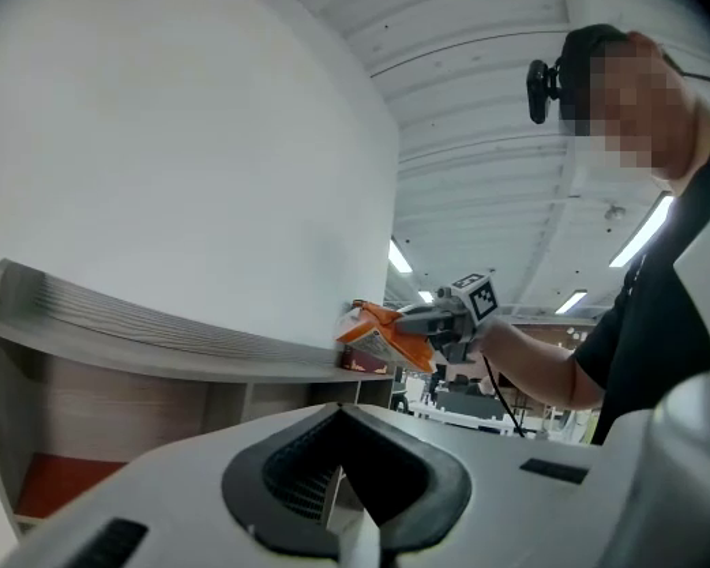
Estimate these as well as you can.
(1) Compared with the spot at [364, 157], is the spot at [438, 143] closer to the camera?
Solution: No.
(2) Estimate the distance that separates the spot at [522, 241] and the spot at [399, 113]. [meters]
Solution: 2.2 meters.
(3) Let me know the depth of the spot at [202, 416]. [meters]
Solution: 0.3 meters.
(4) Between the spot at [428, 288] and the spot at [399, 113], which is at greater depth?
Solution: The spot at [428, 288].
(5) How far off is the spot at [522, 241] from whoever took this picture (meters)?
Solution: 2.3 meters.
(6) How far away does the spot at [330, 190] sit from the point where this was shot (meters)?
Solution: 0.6 meters.
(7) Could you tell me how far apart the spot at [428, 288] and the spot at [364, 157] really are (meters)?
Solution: 3.8 meters.
